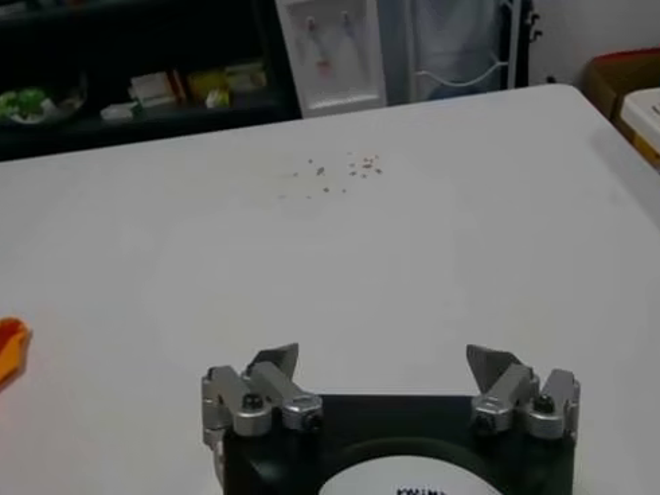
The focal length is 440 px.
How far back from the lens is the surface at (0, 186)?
0.648 m
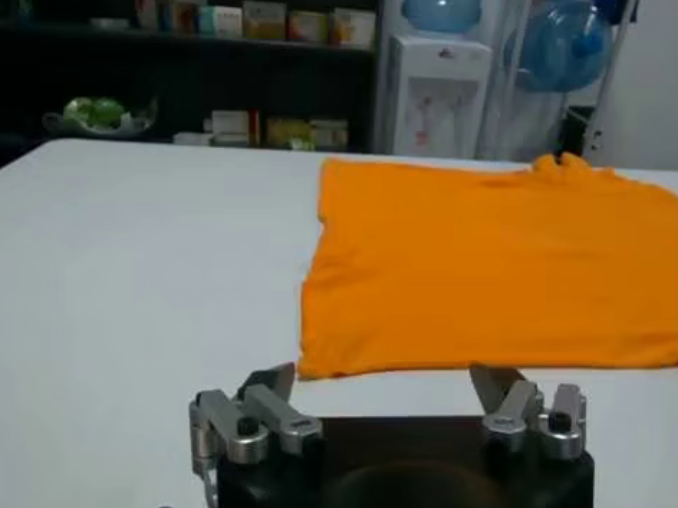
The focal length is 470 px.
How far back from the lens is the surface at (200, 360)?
0.354 m
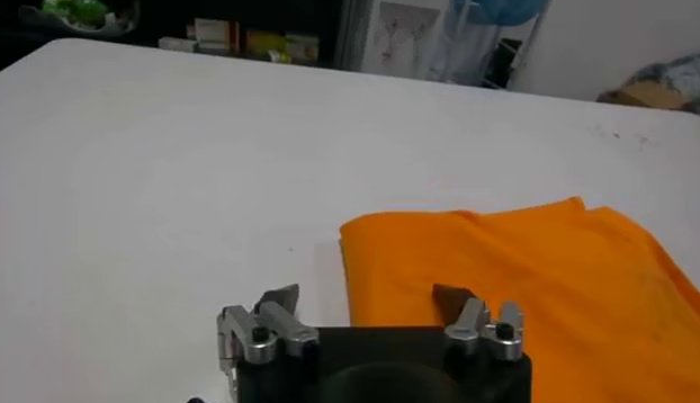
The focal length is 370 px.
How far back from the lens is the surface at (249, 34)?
1.616 m
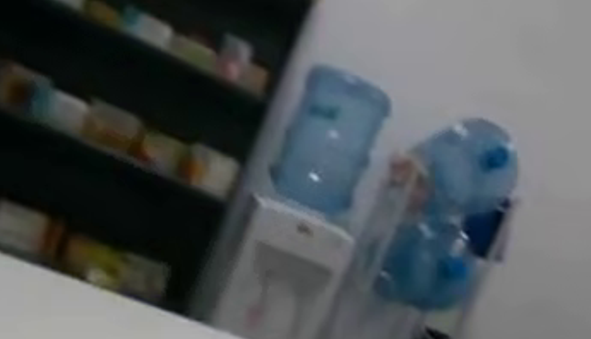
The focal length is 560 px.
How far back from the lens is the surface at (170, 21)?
1.814 m
